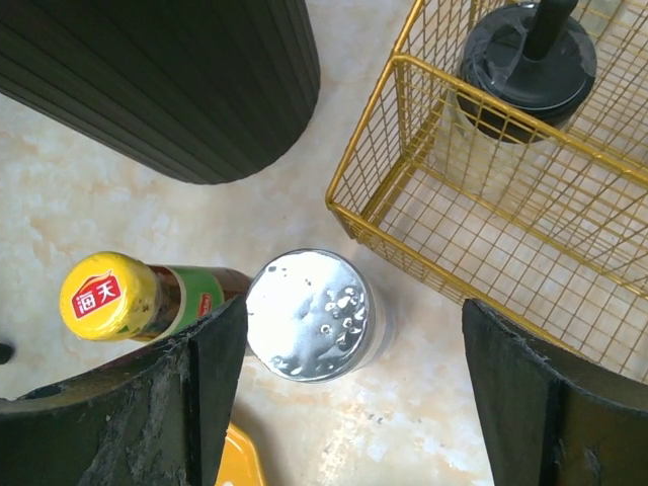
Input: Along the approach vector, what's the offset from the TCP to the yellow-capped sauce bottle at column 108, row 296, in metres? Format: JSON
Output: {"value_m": 0.007}
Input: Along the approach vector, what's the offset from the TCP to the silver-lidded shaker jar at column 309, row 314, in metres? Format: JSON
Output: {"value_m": 0.017}
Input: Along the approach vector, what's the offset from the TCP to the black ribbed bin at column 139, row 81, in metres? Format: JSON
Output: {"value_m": 0.121}
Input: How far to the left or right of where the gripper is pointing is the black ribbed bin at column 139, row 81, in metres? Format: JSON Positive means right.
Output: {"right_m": -0.108}
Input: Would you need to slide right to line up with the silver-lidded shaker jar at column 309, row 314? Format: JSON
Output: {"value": false}
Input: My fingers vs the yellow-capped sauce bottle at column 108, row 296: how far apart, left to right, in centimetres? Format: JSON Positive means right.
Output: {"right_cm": -8.8}
